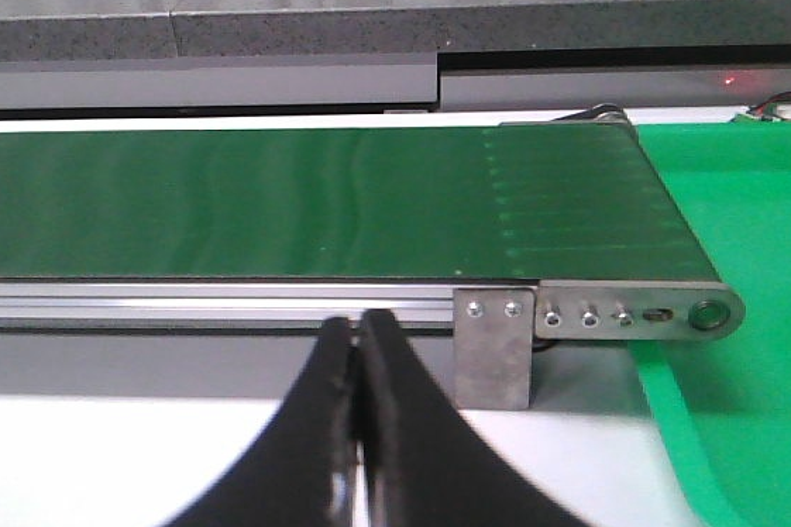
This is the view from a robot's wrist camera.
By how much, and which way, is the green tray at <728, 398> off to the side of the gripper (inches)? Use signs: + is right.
6.5
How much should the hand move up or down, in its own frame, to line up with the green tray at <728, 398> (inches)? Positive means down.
5.2
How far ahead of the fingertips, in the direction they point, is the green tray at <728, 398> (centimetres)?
16.3
